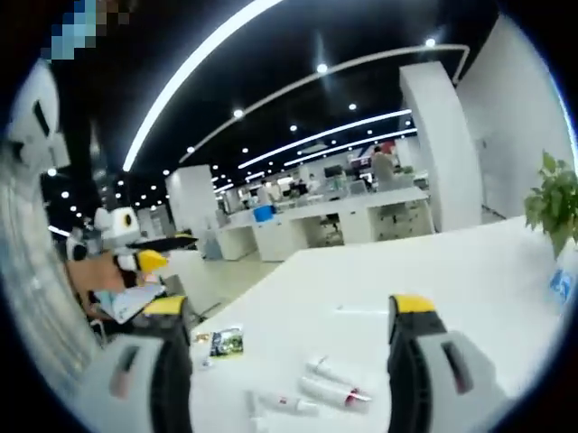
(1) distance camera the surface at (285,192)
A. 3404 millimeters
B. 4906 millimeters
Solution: B
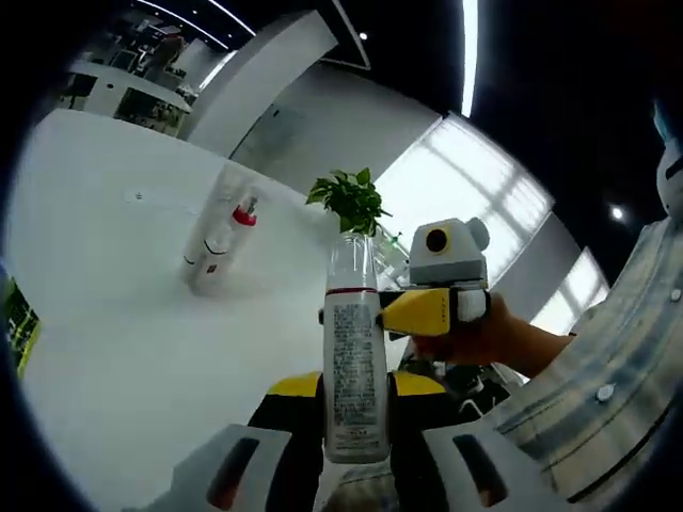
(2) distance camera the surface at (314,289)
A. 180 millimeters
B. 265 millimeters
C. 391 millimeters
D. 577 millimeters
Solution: D
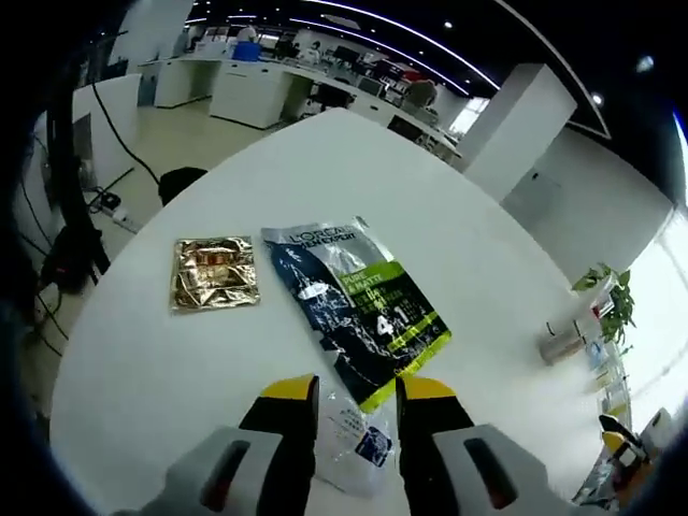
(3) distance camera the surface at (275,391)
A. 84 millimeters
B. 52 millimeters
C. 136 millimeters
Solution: A
